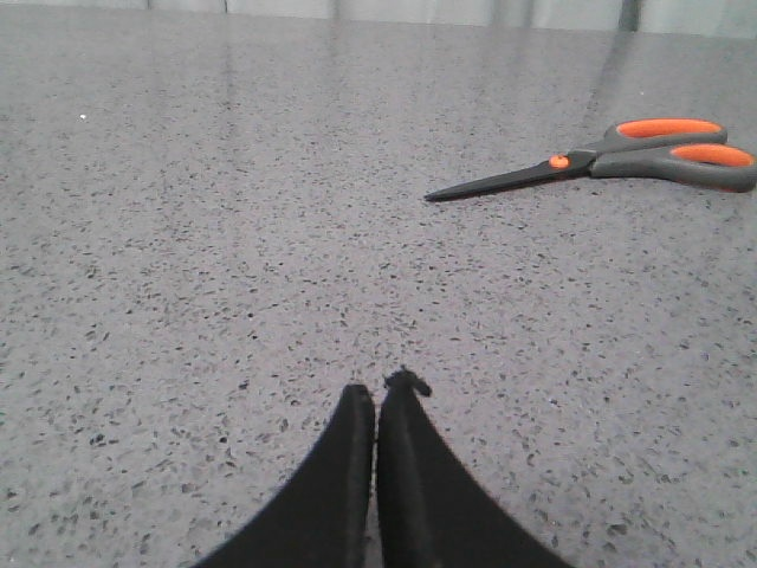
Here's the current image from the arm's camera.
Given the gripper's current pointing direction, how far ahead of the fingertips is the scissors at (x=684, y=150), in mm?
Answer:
218 millimeters.
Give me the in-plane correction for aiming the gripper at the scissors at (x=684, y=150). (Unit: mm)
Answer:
Right 168 millimeters and up 16 millimeters.
